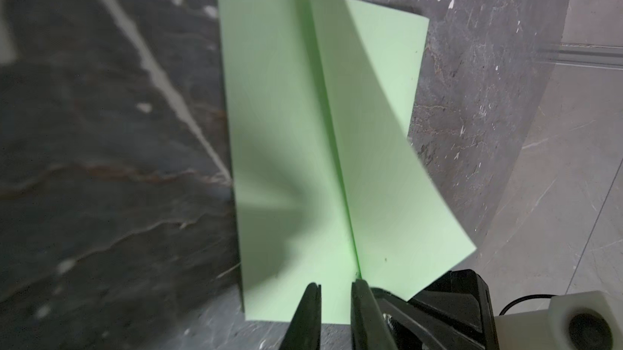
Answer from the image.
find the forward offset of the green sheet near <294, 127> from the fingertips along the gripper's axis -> Around 2 centimetres forward.
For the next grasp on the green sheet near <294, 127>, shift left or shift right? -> Left.
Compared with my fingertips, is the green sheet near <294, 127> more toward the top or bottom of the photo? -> The green sheet near <294, 127> is nearer the top of the photo than the fingertips.
